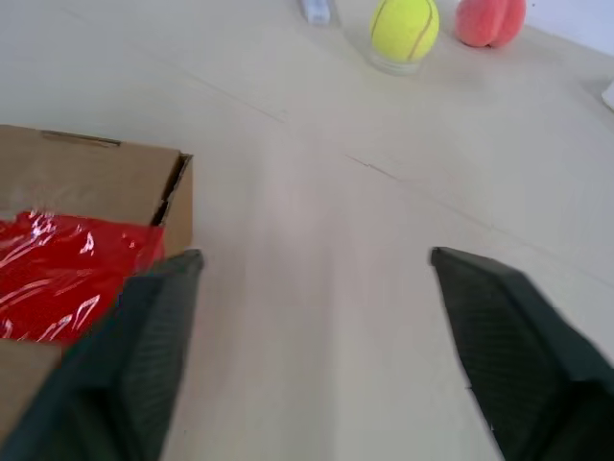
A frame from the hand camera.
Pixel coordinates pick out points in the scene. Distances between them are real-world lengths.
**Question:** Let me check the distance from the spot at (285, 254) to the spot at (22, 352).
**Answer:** 132 millimetres

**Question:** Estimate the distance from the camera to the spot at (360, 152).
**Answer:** 289 millimetres

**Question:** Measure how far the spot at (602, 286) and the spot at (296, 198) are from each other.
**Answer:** 199 millimetres

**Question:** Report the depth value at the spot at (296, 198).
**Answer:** 246 millimetres

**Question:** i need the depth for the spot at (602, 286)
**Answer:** 230 millimetres

